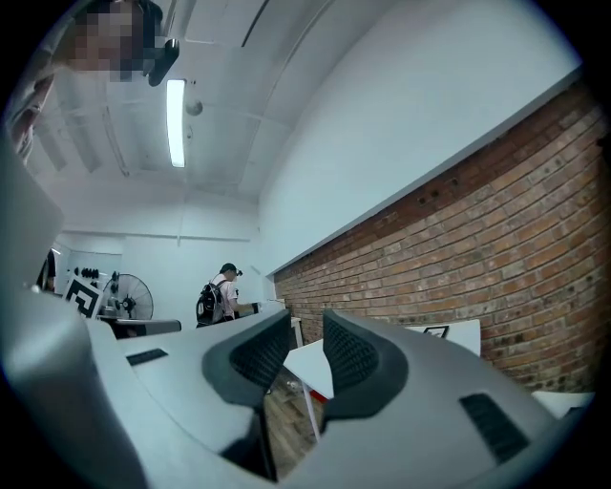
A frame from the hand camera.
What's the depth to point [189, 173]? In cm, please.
About 196.7 centimetres.
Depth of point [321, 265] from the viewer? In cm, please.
About 132.5 centimetres.
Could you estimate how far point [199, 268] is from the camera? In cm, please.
About 196.8 centimetres.
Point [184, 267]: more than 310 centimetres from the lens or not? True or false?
False.
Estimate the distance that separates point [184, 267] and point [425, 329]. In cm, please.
About 284.6 centimetres.
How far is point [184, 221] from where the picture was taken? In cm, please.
About 206.5 centimetres.
